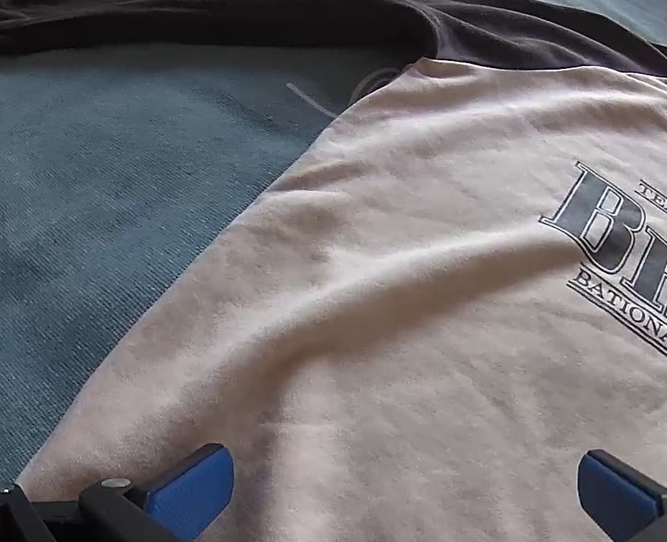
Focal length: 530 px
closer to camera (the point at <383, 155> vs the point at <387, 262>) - the point at <387, 262>
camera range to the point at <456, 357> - 19 cm
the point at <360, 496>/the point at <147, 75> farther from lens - the point at <147, 75>
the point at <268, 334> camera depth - 17 cm
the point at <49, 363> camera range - 18 cm
